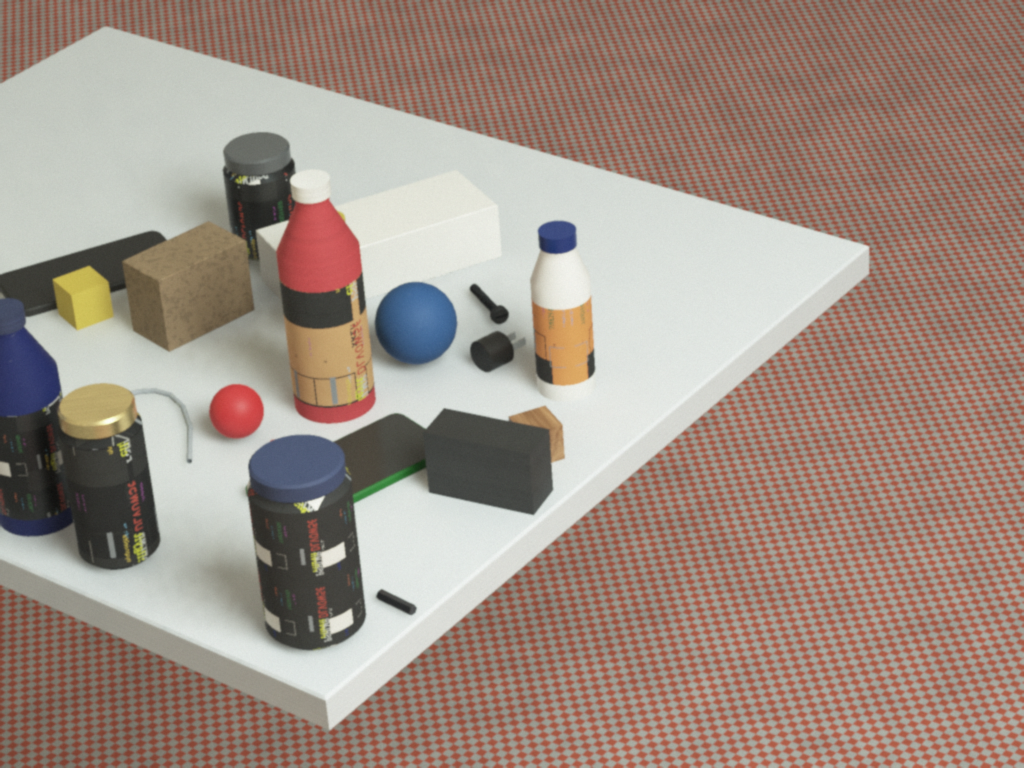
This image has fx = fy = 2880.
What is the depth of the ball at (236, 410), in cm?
224.0
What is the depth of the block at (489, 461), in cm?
214.3
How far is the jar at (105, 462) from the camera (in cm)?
212.5
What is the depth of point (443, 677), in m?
3.121
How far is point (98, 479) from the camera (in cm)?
206.2
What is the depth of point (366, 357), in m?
2.251
